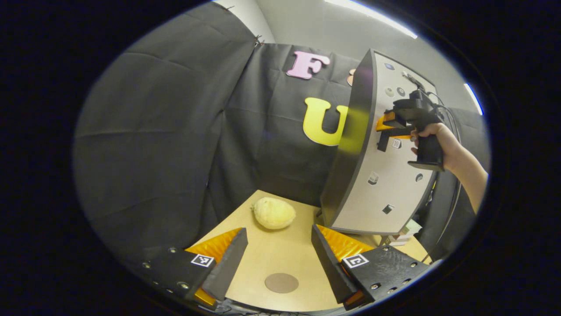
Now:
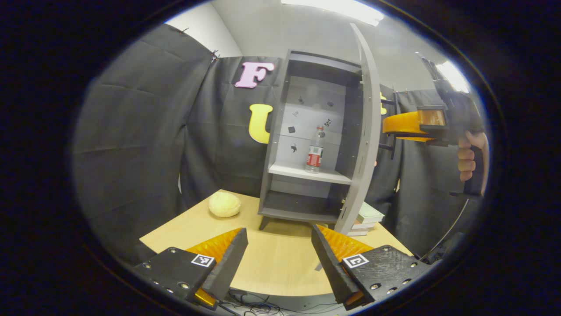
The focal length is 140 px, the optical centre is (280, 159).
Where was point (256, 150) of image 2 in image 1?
[308, 150]
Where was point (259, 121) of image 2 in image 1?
[315, 117]
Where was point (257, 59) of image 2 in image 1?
[310, 50]
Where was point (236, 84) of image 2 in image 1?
[289, 72]
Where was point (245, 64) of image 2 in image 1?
[297, 53]
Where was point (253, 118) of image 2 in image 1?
[308, 113]
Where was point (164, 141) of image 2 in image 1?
[196, 129]
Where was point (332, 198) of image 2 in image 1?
hidden
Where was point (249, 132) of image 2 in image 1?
[303, 128]
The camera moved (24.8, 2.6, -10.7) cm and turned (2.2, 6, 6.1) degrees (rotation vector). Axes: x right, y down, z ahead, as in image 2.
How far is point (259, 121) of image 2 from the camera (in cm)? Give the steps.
Match in image 1: (315, 117)
Lens distortion: too large to triangulate
Depth ≈ 94.4 cm
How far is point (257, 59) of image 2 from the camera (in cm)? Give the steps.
Match in image 1: (310, 50)
Lens distortion: too large to triangulate
Depth ≈ 92.1 cm
